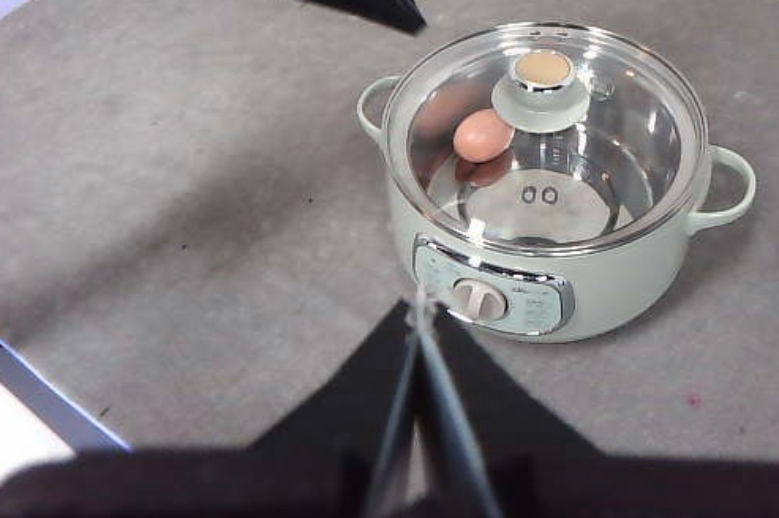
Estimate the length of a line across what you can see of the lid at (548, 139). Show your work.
Physical span ≈ 23.3 cm
Opposite edges: (386, 139), (705, 139)
Apparent span = 705 − 386 = 319 px
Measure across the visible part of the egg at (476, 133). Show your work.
Physical span ≈ 4.4 cm
Opposite edges: (462, 120), (499, 154)
Apparent span = √((499 − 462)² + (154 − 120)²) = 50 px
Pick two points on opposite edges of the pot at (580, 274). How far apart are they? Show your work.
Physical span ≈ 25.9 cm
Opposite edges: (481, 31), (631, 318)
Apparent span = √((631 − 481)² + (318 − 31)²) = 324 px
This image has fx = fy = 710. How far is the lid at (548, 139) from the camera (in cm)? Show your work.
Distance = focal length × physical span ÷ apparent span = 710 × 23.3 ÷ 319 = 51.9 cm
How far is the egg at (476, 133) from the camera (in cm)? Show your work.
Distance = focal length × physical span ÷ apparent span = 710 × 4.4 ÷ 50 = 62.5 cm
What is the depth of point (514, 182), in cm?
65.1
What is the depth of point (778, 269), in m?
0.59
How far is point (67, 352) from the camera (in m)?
0.59
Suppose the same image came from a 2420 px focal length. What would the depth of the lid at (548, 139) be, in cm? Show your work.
Distance = focal length × physical span ÷ apparent span = 2420 × 23.3 ÷ 319 = 176.8 cm
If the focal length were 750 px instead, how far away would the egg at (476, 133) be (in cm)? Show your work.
Distance = focal length × physical span ÷ apparent span = 750 × 4.4 ÷ 50 = 66.0 cm
